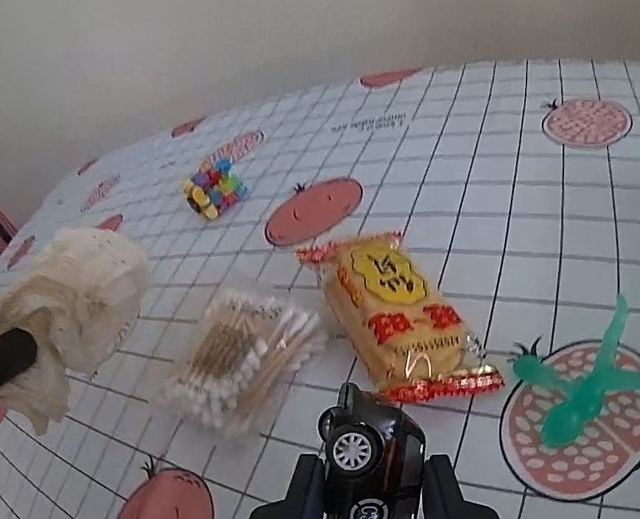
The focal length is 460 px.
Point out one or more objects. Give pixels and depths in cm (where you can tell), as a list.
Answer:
- black toy car (369, 506): 10.3 cm
- cloth (80, 308)
- green plastic toy (589, 389): 13.5 cm
- multicoloured block toy (213, 190): 34.7 cm
- tablecloth (508, 182): 25.1 cm
- yellow snack packet (405, 322): 17.3 cm

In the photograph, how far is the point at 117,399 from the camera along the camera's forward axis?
0.876ft

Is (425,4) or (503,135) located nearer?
(503,135)

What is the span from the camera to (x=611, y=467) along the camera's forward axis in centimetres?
12.4

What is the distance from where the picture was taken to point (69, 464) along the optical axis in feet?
0.809

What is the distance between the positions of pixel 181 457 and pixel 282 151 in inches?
10.77

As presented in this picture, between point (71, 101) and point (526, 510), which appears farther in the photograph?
point (71, 101)

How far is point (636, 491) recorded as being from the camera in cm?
11.4

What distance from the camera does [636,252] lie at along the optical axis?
18.1 centimetres

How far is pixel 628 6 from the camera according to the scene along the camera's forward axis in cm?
32.4

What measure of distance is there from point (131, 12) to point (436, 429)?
0.696 metres

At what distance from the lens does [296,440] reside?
0.191m

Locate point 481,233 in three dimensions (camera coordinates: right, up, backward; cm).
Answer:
(8.5, 1.6, -23.1)

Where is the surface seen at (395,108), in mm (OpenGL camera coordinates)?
(61, 132, -372)

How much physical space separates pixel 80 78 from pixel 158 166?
39.0 cm

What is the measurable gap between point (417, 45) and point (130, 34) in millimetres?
441

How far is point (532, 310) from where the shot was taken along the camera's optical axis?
0.609 feet

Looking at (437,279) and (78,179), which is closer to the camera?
(437,279)
